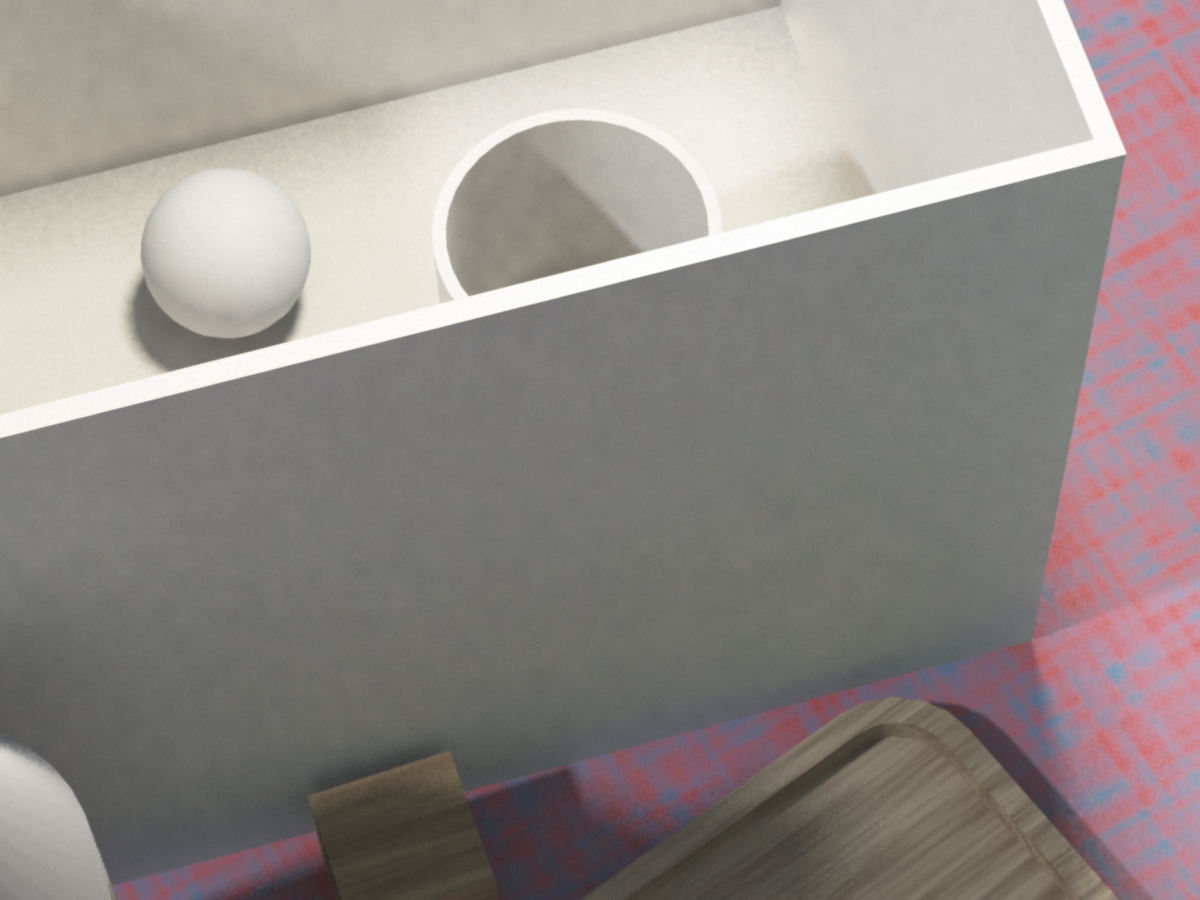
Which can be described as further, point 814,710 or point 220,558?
point 814,710

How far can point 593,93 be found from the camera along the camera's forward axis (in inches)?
38.59

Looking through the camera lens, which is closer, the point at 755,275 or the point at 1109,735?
the point at 755,275

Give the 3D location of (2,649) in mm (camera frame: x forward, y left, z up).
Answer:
(761, 123, -41)

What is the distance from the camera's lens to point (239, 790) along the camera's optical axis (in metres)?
0.85

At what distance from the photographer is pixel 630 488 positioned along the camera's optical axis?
0.78 metres

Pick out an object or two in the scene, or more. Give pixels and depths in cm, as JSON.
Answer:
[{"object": "ball", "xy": [225, 252], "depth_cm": 91.3}]

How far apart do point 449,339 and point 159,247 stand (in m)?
0.23

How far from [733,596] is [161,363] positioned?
18.7cm

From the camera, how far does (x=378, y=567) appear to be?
77.6 cm

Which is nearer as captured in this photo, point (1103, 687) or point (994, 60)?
point (994, 60)

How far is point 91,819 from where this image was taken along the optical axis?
84.5 cm

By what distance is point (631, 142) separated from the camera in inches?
34.91

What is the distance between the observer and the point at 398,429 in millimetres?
727

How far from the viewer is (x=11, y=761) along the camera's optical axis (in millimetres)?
723

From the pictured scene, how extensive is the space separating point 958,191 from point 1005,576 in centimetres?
18.0

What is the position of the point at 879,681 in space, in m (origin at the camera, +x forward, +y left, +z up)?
(0.902, -0.068, -0.056)

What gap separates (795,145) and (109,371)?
7.41 inches
